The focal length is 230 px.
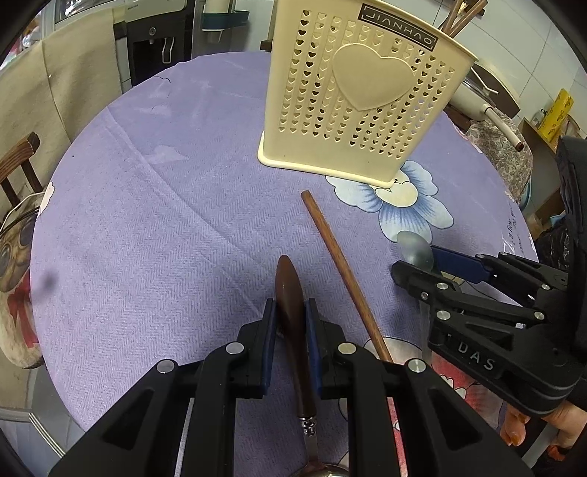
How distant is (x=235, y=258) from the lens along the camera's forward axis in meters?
0.14

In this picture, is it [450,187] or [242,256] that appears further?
[450,187]

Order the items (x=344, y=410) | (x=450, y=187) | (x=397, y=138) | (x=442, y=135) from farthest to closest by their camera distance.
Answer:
1. (x=442, y=135)
2. (x=450, y=187)
3. (x=397, y=138)
4. (x=344, y=410)

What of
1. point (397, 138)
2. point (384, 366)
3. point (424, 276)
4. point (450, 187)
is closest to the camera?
point (384, 366)

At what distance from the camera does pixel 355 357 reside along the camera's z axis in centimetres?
7.1

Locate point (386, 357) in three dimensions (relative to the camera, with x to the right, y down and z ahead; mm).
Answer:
(57, 72, 118)

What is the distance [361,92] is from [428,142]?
236mm

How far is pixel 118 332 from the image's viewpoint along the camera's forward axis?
9.8 centimetres

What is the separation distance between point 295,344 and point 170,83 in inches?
15.28

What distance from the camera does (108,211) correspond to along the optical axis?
0.450ft

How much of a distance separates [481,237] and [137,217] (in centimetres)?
33.7

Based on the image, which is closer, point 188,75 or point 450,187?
point 450,187

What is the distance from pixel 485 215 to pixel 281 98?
285mm

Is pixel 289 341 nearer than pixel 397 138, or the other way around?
pixel 289 341

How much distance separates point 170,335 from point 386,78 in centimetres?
20.6

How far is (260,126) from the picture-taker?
8.64 inches

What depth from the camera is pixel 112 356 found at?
8.9 centimetres

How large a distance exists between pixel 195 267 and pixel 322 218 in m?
0.09

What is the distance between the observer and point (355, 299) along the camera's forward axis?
13.7 cm

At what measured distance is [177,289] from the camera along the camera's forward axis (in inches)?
4.77

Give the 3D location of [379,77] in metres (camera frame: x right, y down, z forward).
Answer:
(0.056, -0.106, 0.115)

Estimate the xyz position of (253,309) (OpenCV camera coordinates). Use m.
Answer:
(-0.023, 0.041, 0.125)

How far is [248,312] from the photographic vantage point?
0.12 meters
